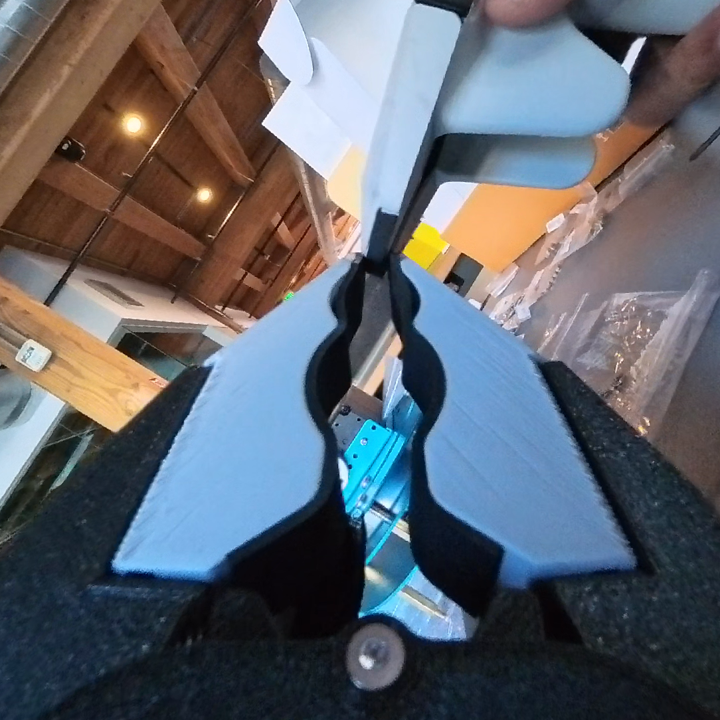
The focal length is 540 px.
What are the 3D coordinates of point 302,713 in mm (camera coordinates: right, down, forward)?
(-5, 31, 51)

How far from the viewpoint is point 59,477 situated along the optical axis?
5166 mm

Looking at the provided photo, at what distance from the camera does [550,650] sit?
0.05m

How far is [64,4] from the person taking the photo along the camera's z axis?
236.8 cm

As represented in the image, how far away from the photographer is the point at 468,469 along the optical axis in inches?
3.01

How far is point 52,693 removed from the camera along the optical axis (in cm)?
5.7

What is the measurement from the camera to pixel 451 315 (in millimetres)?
106

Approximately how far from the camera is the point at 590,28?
145 mm

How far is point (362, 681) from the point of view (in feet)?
0.18

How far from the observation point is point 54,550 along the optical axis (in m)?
0.07
